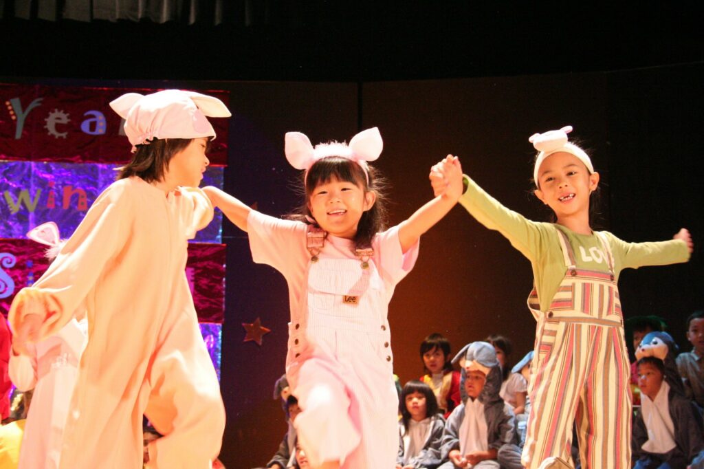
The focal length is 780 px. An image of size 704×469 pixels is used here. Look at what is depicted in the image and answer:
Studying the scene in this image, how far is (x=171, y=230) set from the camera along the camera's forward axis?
8.43 ft

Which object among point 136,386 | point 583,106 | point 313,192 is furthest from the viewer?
point 583,106

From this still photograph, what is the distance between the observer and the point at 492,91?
18.9 ft

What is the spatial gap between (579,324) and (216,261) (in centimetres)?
344

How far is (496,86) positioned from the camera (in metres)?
5.75

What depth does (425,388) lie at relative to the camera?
15.8 ft

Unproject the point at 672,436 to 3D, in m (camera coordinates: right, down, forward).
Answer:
(1.84, 1.16, 4.47)

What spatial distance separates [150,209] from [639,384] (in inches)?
131

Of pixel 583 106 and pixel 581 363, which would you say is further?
pixel 583 106

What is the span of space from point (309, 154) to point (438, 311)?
10.1 ft

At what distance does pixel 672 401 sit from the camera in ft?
14.8

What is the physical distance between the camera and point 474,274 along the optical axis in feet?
18.9

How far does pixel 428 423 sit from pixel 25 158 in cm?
364

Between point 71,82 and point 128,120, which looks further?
point 71,82

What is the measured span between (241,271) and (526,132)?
7.75 feet

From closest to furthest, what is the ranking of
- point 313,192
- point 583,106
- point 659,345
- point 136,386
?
point 136,386
point 313,192
point 659,345
point 583,106

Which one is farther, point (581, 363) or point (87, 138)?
point (87, 138)

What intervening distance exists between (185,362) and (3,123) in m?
4.32

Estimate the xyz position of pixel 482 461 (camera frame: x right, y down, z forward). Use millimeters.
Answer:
(743, 1293, 4430)

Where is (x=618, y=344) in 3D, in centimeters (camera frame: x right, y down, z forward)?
(104, 43, 303)

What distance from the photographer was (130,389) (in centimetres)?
236

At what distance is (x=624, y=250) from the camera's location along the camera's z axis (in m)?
3.31

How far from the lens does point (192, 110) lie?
267 centimetres
